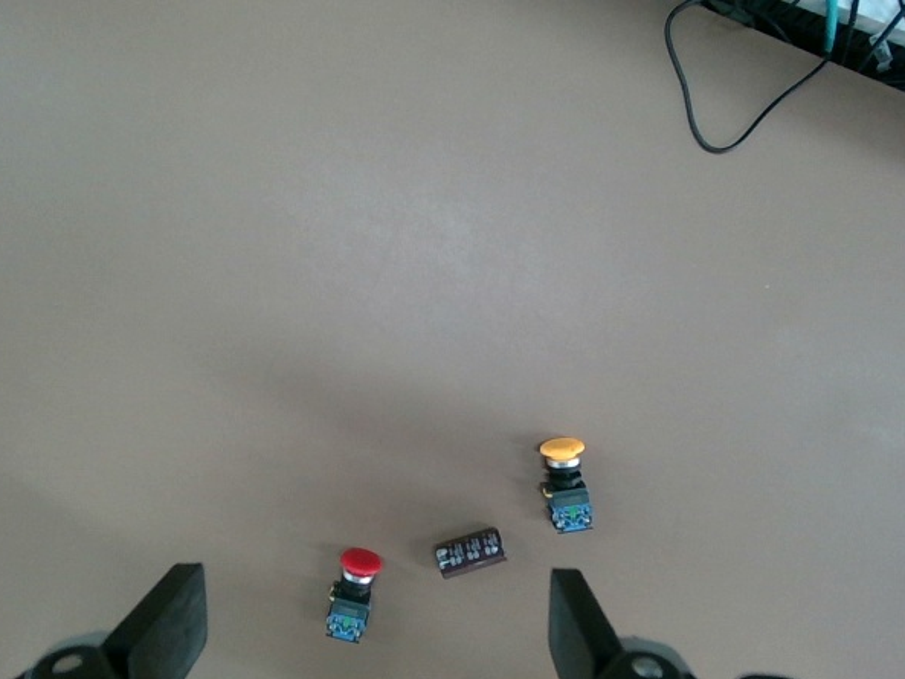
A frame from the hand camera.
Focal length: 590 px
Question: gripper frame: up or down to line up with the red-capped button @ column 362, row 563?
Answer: Down.

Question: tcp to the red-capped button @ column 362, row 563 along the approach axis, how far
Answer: 14.1 inches.

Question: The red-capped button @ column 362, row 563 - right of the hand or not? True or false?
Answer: false

